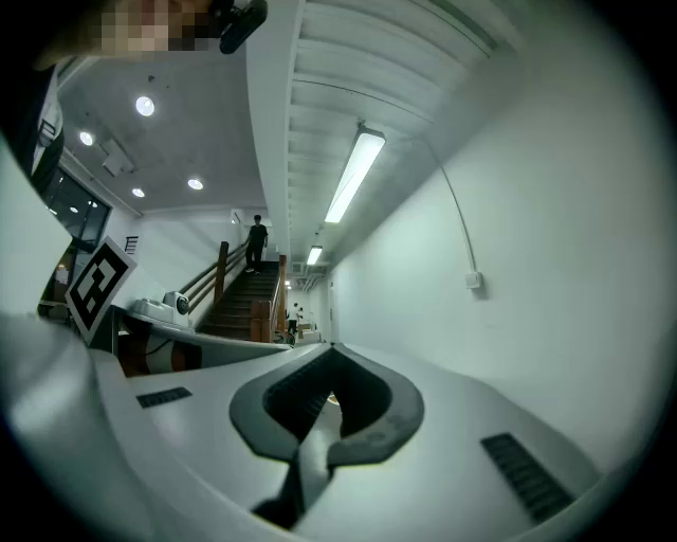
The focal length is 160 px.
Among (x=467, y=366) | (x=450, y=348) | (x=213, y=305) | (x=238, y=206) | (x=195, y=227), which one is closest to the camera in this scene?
(x=467, y=366)

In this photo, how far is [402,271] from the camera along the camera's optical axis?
4.827 ft

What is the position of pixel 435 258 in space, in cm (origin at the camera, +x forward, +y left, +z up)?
(108.9, -74.1, 6.0)

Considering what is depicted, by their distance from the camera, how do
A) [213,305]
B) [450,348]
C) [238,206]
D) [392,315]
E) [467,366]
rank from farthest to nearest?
[238,206] → [213,305] → [392,315] → [450,348] → [467,366]

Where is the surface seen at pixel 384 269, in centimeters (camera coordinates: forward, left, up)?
(179.1, -55.1, -2.9)

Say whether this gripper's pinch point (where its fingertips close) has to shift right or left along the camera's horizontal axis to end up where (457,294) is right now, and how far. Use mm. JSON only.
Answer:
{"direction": "right", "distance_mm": 790}

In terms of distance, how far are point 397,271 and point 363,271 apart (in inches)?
33.21

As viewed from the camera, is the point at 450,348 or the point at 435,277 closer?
the point at 450,348

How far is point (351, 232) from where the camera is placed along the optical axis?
292.3 centimetres

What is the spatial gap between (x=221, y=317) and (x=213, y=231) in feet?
5.861

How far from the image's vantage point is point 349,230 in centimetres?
296.6

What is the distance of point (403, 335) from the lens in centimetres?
138.9

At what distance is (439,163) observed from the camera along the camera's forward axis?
97.6cm

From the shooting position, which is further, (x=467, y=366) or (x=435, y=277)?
(x=435, y=277)

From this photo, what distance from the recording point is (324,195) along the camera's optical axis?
6.486 ft

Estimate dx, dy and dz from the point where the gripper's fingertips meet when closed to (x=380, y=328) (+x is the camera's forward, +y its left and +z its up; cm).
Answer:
(169.5, -52.8, -68.5)

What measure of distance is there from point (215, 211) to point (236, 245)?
279.4 cm

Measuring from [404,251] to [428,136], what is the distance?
107.1 centimetres

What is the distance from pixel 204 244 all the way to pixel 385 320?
10.995 ft

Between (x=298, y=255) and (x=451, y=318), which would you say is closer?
(x=451, y=318)

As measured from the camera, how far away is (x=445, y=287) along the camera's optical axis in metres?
0.983

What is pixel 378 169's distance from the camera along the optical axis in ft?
5.087

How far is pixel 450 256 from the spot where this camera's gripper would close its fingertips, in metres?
1.159

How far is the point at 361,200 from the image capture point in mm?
2091

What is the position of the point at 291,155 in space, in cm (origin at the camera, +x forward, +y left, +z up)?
(134.0, 43.8, 108.6)

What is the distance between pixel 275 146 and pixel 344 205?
0.851 metres

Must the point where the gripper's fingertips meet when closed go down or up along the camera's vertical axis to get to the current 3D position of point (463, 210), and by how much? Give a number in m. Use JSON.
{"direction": "up", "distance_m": 0.417}
